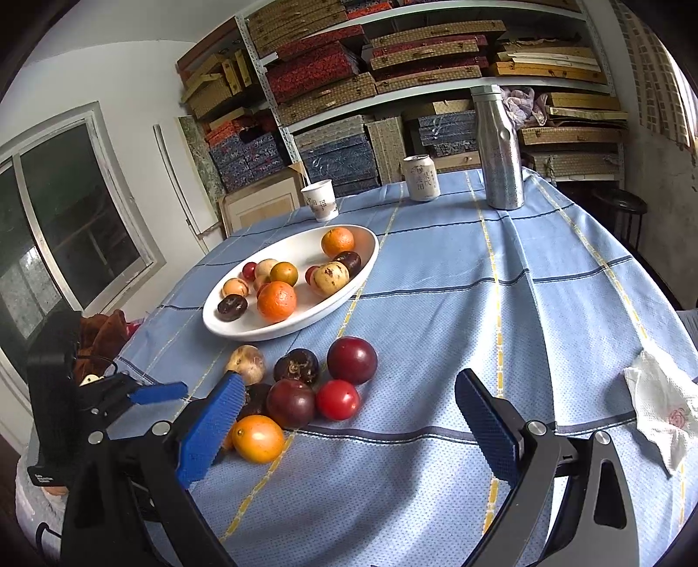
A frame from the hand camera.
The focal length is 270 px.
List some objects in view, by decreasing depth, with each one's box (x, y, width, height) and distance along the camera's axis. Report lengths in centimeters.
1. patterned storage box: [367, 117, 40, 67], 119.0 cm
2. patterned storage box: [279, 73, 97, 52], 100.6 cm
3. white paper cup: [301, 179, 38, 43], 54.9 cm
4. white can: [402, 155, 39, 47], 45.9 cm
5. white oval plate: [202, 225, 177, 117], 44.2 cm
6. orange fruit: [321, 227, 34, 31], 36.1 cm
7. orange fruit: [270, 262, 28, 25], 34.0 cm
8. dark purple fruit: [333, 251, 29, 27], 32.6 cm
9. dark purple fruit: [217, 294, 31, 28], 32.4 cm
10. orange fruit: [257, 281, 40, 42], 27.6 cm
11. dark purple fruit: [274, 348, 45, 38], 21.8 cm
12. red tomato: [316, 380, 44, 41], 17.7 cm
13. dark purple fruit: [267, 379, 48, 50], 17.6 cm
14. orange fruit: [224, 415, 60, 49], 15.3 cm

